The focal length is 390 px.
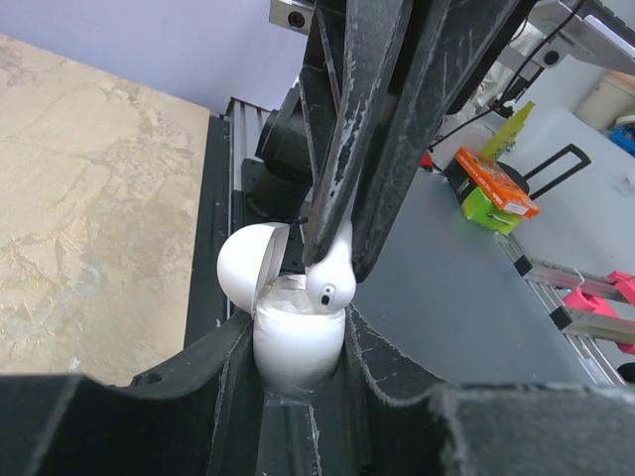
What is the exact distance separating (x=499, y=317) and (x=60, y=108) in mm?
626

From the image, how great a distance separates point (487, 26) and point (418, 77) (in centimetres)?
1.8

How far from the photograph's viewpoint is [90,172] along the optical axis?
1.309 ft

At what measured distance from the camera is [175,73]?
614mm

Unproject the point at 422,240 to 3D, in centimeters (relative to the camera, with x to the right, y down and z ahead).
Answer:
(15.3, -0.1, 60.4)

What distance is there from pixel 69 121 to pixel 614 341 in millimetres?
865

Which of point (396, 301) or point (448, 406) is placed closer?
point (448, 406)

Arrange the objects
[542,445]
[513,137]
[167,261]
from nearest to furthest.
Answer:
[542,445]
[167,261]
[513,137]

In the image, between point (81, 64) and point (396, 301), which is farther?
point (81, 64)

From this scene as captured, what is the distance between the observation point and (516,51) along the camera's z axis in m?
0.676

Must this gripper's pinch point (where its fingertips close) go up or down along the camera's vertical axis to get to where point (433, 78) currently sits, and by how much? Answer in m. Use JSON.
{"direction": "up", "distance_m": 0.061}

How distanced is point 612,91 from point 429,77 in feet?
8.900

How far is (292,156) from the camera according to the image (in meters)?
0.387

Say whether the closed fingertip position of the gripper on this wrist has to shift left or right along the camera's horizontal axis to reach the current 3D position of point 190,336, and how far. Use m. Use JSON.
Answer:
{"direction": "left", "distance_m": 0.101}

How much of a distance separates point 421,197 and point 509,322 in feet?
0.912

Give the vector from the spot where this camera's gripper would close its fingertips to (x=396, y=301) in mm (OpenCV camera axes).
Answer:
(95, 48, 313)

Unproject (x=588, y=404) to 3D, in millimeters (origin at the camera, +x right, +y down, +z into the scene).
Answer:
(22, 14, 32)

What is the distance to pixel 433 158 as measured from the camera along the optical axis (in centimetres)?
86.9

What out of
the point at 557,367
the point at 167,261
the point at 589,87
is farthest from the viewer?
the point at 589,87

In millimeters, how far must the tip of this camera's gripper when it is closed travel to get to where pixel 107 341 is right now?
209

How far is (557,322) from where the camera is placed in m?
0.602

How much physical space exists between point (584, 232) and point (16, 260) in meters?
2.325

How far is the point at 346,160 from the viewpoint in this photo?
0.090 metres

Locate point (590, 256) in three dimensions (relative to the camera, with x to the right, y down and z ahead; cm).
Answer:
(135.3, 7.7, 193.9)

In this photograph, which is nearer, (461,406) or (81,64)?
(461,406)

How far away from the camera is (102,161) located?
42.0cm

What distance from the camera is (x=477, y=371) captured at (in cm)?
43.8
